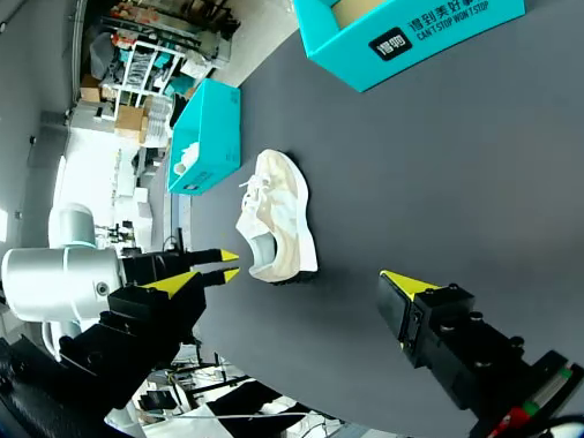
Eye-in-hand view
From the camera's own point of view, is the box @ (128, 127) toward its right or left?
left
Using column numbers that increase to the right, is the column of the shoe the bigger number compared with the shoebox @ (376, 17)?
no
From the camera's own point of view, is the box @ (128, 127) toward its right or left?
left
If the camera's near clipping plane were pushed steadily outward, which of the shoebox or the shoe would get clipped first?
the shoebox
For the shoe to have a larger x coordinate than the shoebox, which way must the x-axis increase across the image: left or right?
left
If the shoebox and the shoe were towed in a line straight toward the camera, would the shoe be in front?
no
